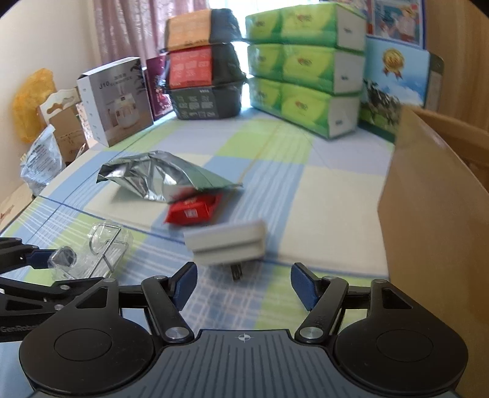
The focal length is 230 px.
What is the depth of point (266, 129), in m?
0.426
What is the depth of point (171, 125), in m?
0.491
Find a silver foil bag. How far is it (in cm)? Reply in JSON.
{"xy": [158, 176], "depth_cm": 25.5}
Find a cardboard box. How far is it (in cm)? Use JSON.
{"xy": [112, 90], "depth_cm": 38.4}
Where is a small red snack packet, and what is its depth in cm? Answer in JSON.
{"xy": [197, 209], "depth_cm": 22.7}
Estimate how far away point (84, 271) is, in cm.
16.0
